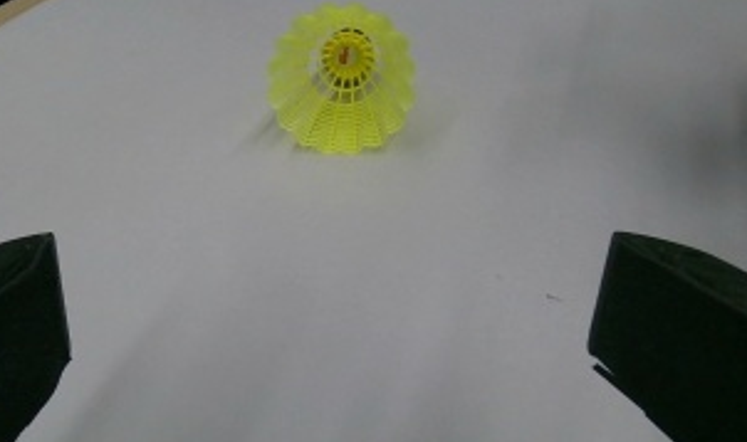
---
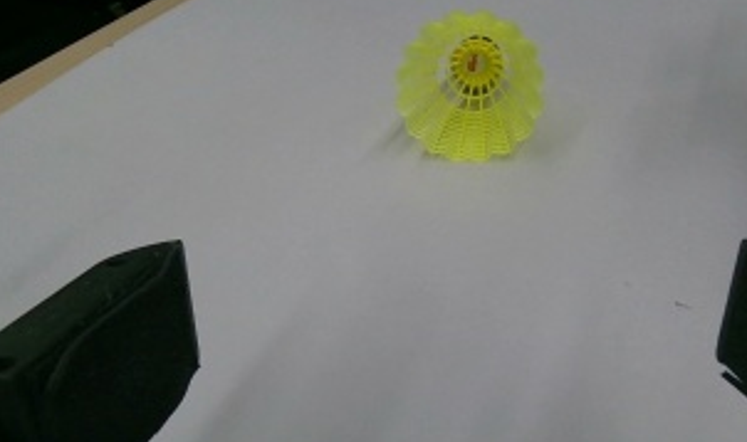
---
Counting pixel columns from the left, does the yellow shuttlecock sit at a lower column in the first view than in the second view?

yes

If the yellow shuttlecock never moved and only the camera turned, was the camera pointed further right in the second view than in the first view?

no

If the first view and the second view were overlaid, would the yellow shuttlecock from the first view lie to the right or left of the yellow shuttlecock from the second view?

left

